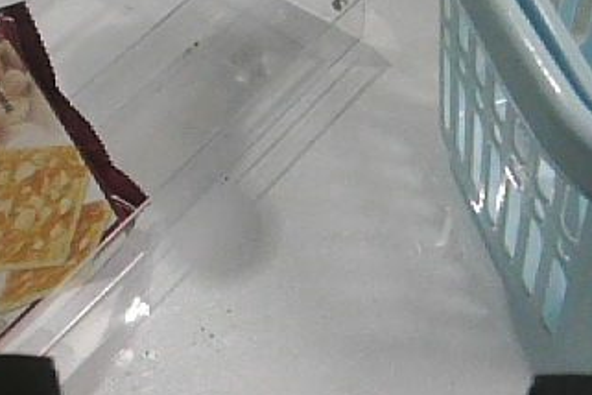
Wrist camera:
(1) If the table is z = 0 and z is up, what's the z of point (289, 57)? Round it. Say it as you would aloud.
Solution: Zero centimetres.
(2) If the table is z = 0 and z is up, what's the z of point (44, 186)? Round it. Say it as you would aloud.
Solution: Seven centimetres.
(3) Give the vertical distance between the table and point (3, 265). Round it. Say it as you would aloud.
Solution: Five centimetres.
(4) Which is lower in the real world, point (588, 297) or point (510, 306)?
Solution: Point (510, 306).
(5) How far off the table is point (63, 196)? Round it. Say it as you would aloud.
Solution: Six centimetres.
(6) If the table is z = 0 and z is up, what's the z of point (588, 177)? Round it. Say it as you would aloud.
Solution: Seventeen centimetres.
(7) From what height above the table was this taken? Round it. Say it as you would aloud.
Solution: Thirty-seven centimetres.
